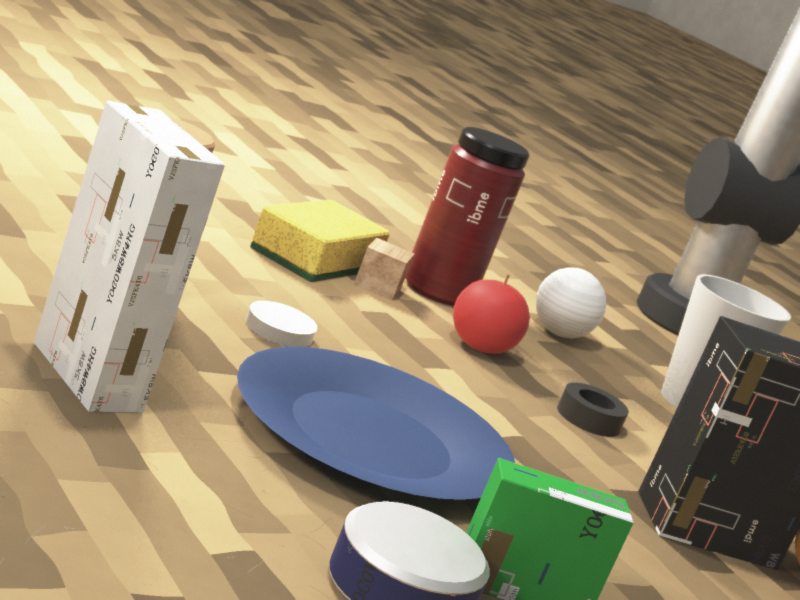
Operator: From the camera's point of view, which is nearer: the box located at x=733, y=450 or the can located at x=406, y=556?
Robot: can
Operator: From the camera's point of view, which is nearer: the point at x=553, y=25 or the point at x=337, y=421?
Robot: point at x=337, y=421
Operator: From the camera's point of view, which is nearer: the point at x=473, y=576 or the cap located at x=281, y=324?
Robot: point at x=473, y=576
Operator: From the camera's point of view, which is nearer: the point at x=167, y=350 or the point at x=224, y=145?
Robot: point at x=167, y=350
